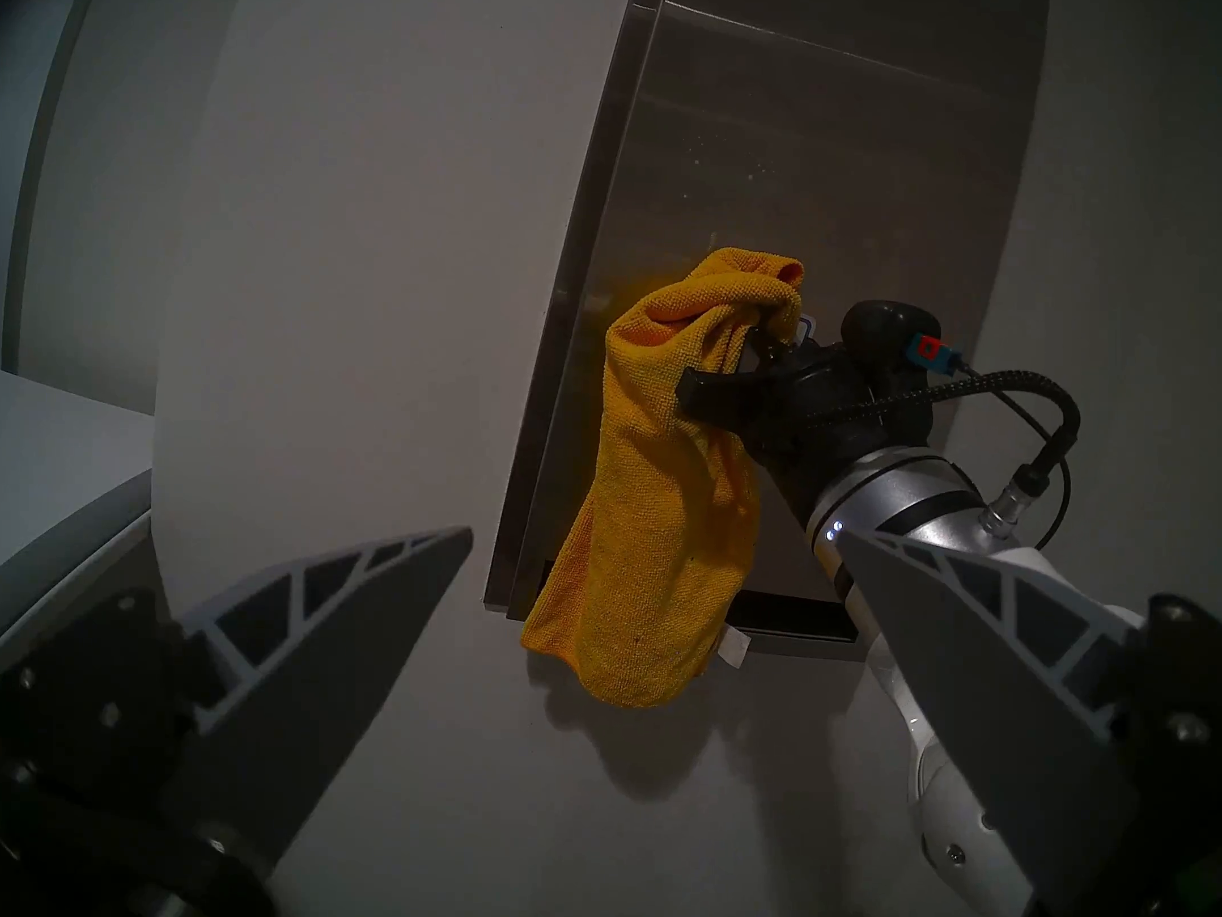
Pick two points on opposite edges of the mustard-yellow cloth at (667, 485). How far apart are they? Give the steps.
True size ≈ 29.9 cm
Opposite edges: (607, 701), (735, 247)
Apparent size = √((735 − 607)² + (701 − 247)²) = 472 px
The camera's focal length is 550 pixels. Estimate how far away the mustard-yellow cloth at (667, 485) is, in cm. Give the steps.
Distance = focal length × true size / apparent size = 550 × 29.9 / 472 = 34.8 cm
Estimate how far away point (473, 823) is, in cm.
46.6
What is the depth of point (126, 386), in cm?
59.7
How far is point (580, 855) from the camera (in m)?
0.490
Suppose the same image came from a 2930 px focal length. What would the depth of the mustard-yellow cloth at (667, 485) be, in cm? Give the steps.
Distance = focal length × true size / apparent size = 2930 × 29.9 / 472 = 185.6 cm
